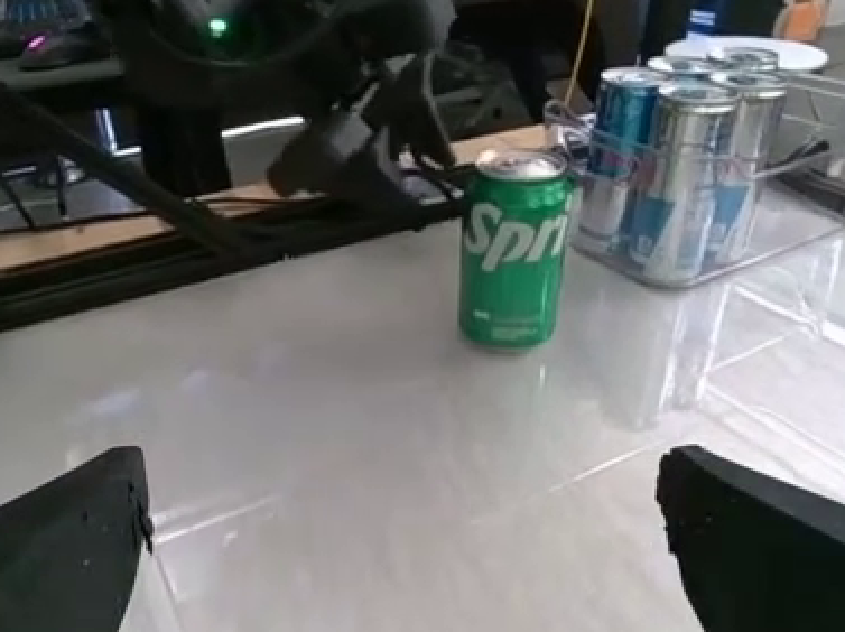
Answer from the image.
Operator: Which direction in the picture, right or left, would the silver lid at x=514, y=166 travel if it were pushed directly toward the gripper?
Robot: Left.
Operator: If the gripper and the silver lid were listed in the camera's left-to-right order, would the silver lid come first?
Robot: No.
